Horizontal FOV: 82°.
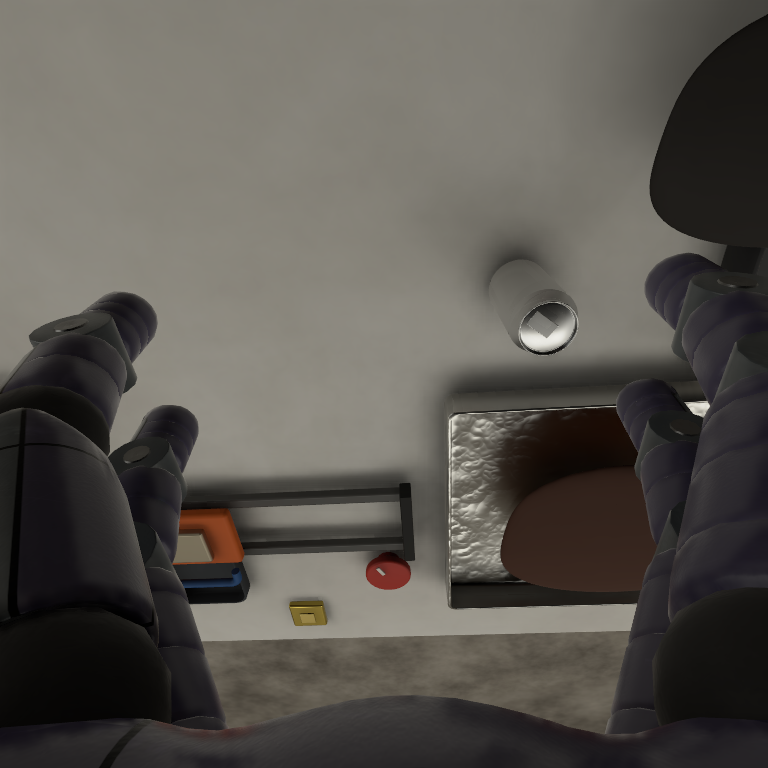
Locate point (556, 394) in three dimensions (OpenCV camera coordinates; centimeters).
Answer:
(20.4, 1.2, 52.3)

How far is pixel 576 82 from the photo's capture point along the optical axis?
0.383m

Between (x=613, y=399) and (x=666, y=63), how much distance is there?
1.045ft

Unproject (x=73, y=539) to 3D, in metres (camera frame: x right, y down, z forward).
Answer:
(-0.037, 0.019, 0.053)

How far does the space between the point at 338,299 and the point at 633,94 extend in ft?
1.077

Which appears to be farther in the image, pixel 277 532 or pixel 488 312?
pixel 277 532

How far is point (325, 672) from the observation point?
7.569ft

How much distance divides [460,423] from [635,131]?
1.144 feet

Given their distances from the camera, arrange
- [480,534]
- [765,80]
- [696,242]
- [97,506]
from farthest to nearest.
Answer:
[480,534], [696,242], [765,80], [97,506]

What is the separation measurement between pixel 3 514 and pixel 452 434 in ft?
1.765

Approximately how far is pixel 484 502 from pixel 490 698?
2401mm

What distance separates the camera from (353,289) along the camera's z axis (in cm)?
48.1

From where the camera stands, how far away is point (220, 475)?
0.623 meters

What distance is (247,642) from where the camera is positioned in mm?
2176

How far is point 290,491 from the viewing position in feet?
2.089

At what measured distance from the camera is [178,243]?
0.459 metres

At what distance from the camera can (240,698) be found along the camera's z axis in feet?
8.089

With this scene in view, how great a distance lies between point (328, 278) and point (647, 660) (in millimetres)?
441

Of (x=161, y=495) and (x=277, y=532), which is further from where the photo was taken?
(x=277, y=532)

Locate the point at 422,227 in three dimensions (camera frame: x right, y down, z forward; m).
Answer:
(0.039, -0.158, 0.447)

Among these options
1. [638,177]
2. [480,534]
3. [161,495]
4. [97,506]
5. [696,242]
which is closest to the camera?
[97,506]

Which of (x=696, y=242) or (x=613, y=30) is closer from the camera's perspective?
(x=613, y=30)

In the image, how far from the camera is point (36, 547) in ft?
0.165
